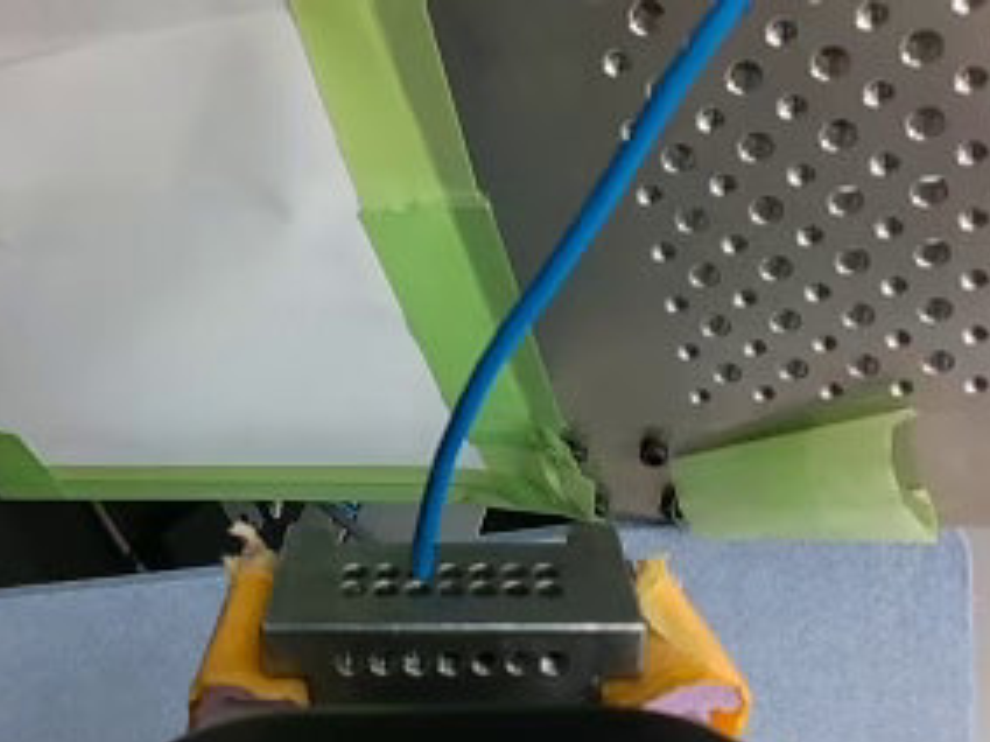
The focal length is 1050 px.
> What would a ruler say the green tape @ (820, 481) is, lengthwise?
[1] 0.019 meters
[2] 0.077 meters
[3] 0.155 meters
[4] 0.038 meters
[2] 0.077 meters
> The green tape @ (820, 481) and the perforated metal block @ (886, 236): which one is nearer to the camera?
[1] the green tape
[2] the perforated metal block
[2] the perforated metal block
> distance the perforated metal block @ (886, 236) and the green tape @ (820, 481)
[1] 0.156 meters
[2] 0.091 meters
[2] 0.091 meters
